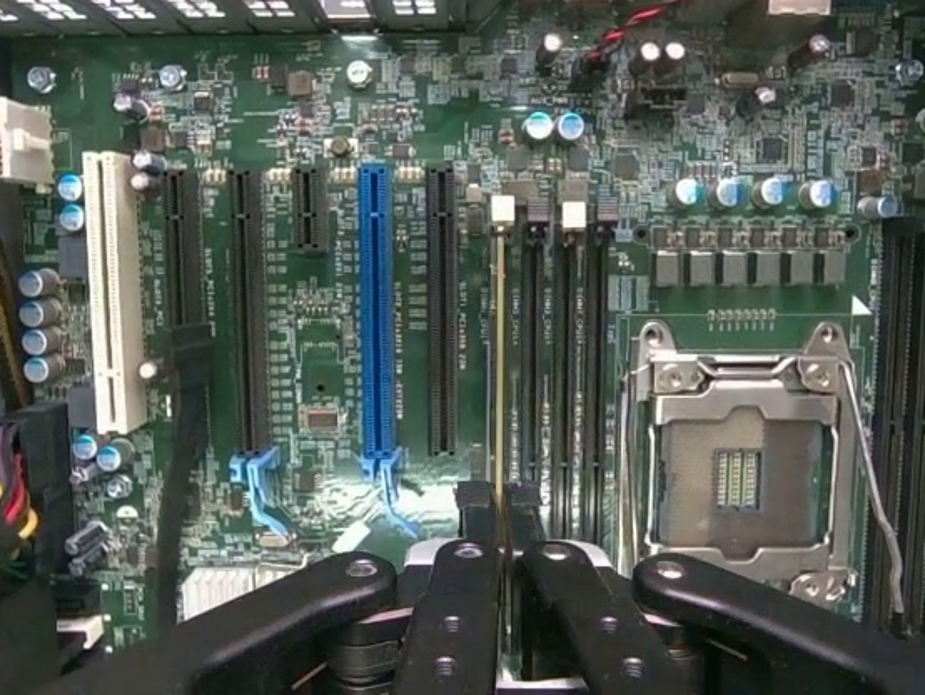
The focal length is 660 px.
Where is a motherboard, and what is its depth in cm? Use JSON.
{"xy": [488, 256], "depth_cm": 20.8}
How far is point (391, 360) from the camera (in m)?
0.20
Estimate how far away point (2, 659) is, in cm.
17.5
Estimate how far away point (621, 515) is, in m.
0.21
